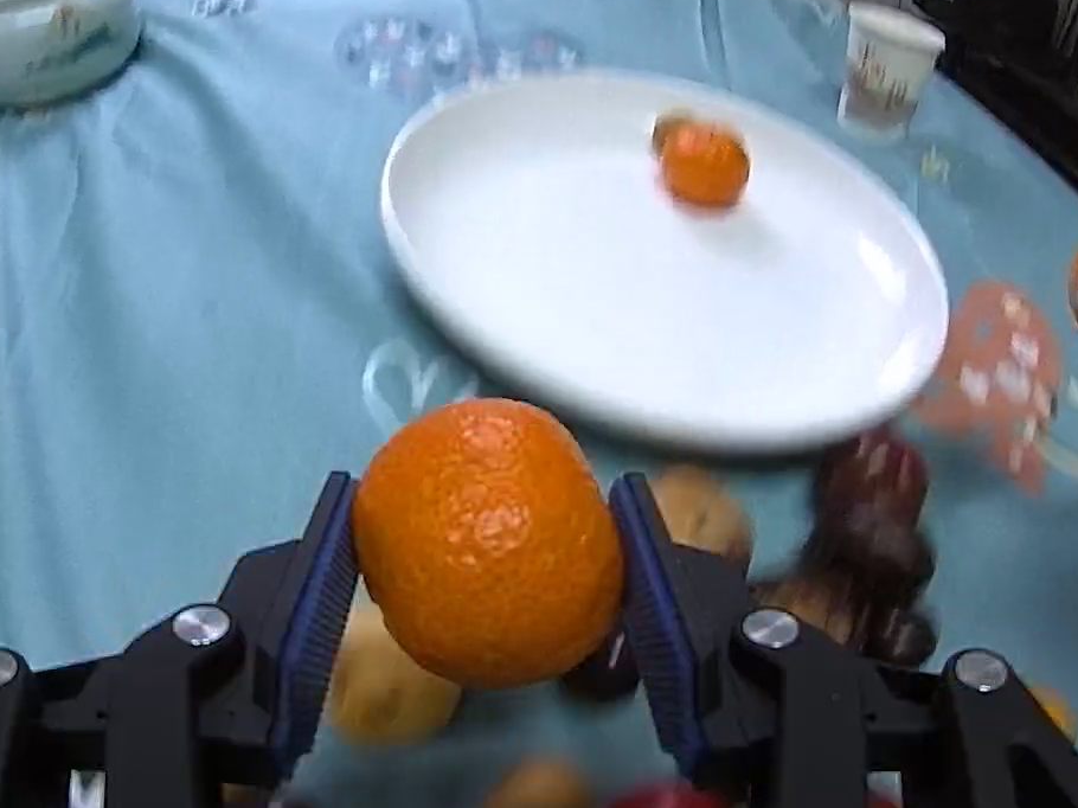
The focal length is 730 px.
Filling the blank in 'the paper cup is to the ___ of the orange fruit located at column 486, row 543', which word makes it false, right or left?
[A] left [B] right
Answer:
A
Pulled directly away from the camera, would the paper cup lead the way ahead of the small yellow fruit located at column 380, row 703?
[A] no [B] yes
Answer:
B
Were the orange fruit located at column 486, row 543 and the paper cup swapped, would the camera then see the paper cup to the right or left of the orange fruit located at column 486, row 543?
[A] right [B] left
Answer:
B
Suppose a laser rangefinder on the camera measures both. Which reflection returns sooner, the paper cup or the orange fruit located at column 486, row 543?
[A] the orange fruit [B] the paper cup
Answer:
A
